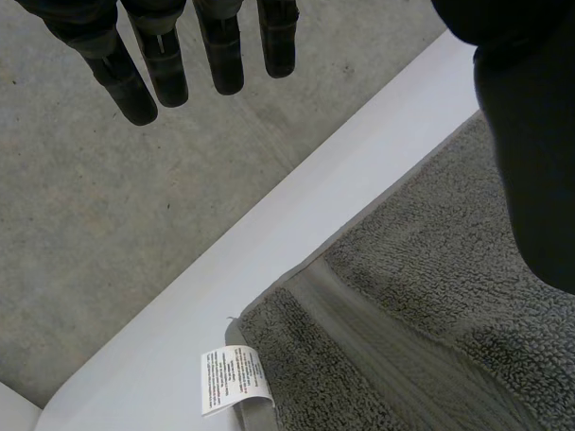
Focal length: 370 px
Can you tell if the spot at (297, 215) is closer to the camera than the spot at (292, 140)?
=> yep
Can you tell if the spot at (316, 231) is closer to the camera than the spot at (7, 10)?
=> yep
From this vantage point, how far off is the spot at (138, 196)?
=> 60.2 centimetres
